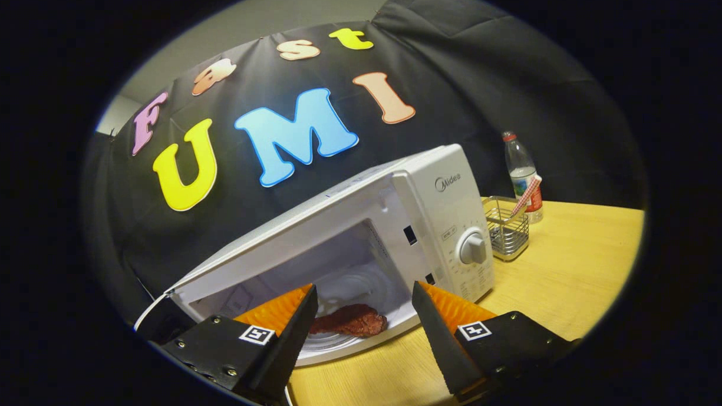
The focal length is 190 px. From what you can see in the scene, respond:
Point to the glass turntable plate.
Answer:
[364,286]

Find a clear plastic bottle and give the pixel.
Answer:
(522, 174)

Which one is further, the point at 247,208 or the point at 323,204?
the point at 247,208

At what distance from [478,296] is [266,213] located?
57.4 cm

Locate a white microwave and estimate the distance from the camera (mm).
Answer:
(447, 203), 153 mm

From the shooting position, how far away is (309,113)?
0.576 metres

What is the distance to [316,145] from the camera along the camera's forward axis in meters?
0.585

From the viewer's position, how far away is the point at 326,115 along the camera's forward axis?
0.591m

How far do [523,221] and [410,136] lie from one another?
53.8 cm

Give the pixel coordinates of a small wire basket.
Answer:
(507,230)

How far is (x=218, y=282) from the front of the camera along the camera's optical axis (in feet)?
0.402

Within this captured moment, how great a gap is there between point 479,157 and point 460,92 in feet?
1.101

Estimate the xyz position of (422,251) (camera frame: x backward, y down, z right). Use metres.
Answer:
(-0.169, 0.052, 0.058)

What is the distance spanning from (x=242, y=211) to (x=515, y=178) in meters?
0.713

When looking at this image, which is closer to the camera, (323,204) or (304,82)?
(323,204)

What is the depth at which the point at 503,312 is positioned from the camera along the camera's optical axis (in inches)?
6.33

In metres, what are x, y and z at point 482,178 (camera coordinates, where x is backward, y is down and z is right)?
(-0.690, -0.125, 0.508)

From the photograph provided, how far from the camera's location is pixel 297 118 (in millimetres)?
566

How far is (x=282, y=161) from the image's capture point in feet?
1.823

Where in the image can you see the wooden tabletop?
(572, 267)

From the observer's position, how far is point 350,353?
189mm

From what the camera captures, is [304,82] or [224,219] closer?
[224,219]
